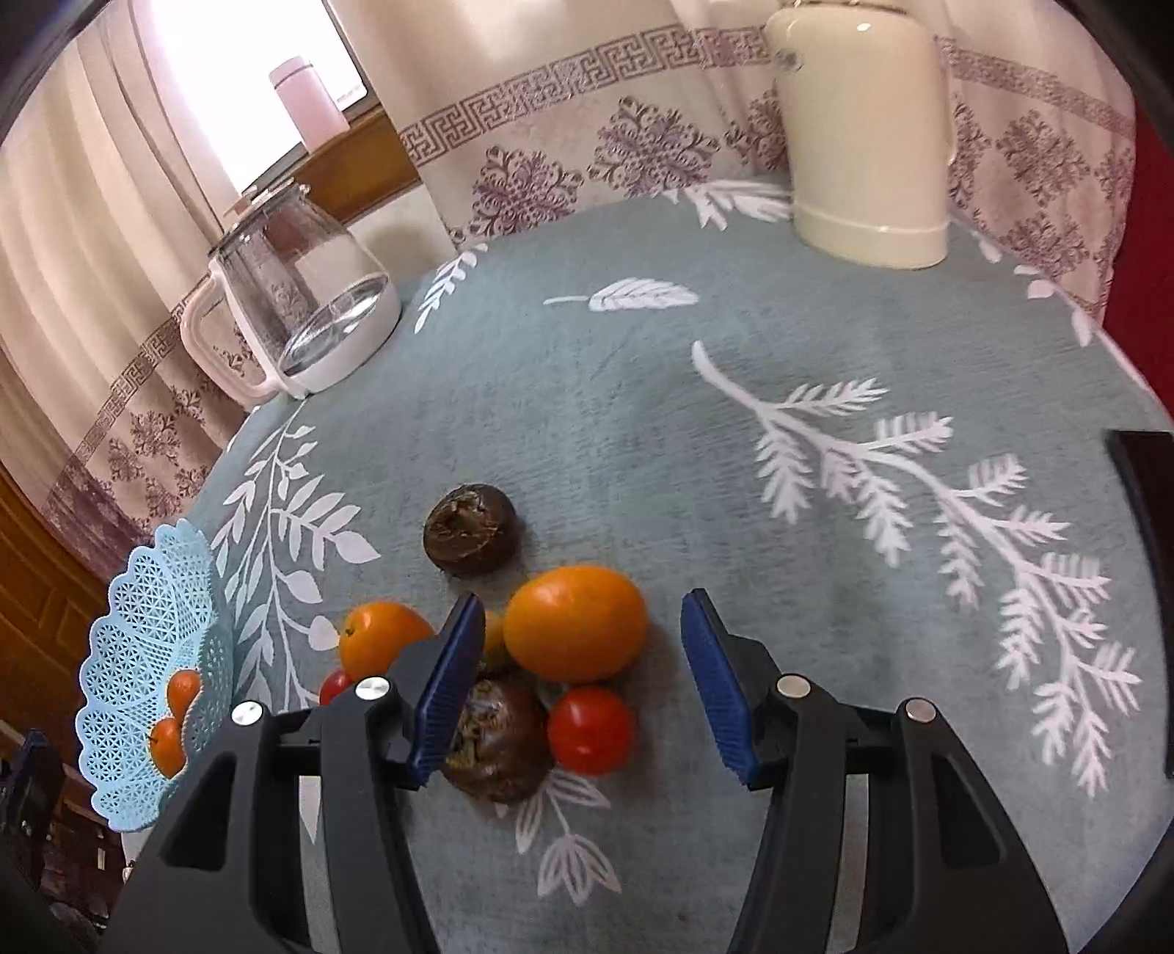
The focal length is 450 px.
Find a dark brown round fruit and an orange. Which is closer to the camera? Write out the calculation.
Dark brown round fruit: pixel (470, 531), depth: about 17.0 cm
Orange: pixel (577, 624), depth: about 12.3 cm
Compare the depths: 12.3 < 17.0
Closer: orange
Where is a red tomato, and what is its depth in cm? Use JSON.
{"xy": [588, 726], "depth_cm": 10.9}
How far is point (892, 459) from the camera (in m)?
0.145
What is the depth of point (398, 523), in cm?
21.5
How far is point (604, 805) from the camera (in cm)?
11.2
